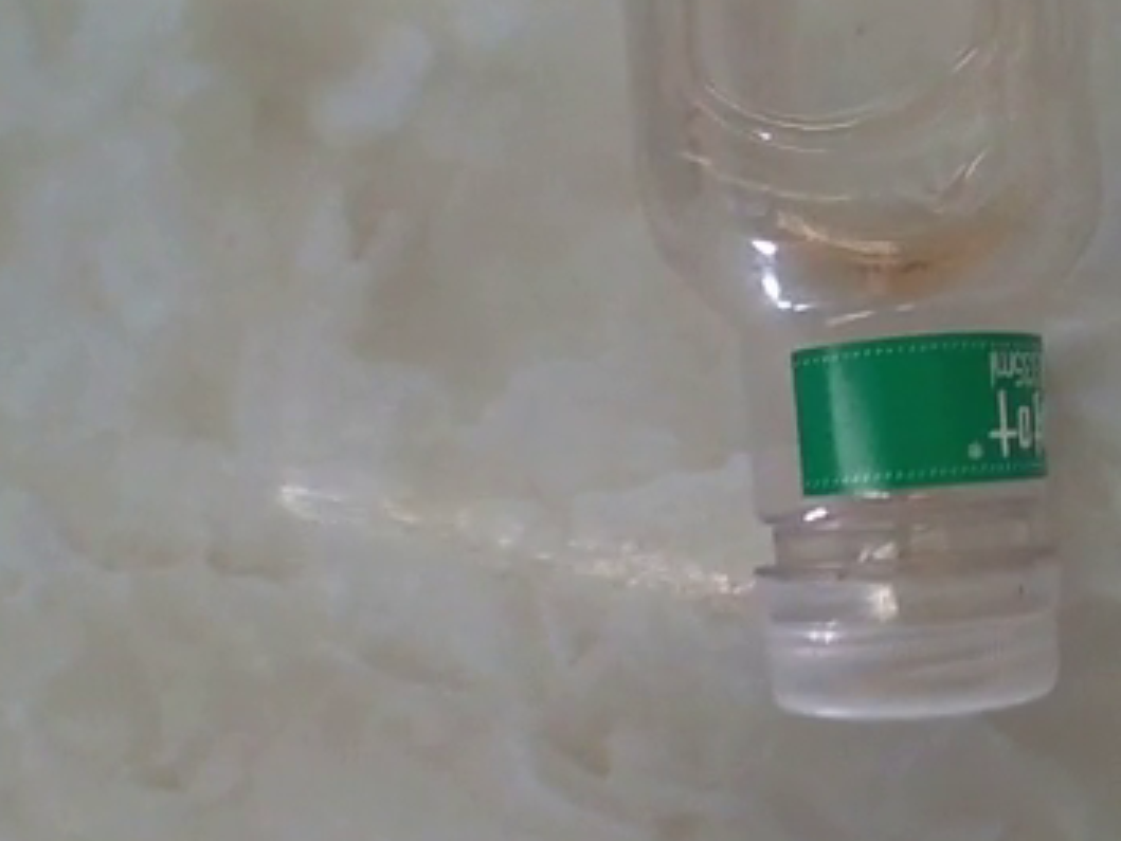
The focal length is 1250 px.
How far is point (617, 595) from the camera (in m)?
0.214
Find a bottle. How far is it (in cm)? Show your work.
Position in the image: (855, 42)
Edge pixels: (660, 248), (1097, 210)
Size in pixels = √((1097 − 660)² + (248 − 210)²) = 439 px
Physical size ≈ 7.0 cm
Distance = focal length × physical size ÷ size in pixels = 1250 × 7.0 ÷ 439 = 19.9 cm
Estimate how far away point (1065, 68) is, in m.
0.192
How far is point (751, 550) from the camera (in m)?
0.208
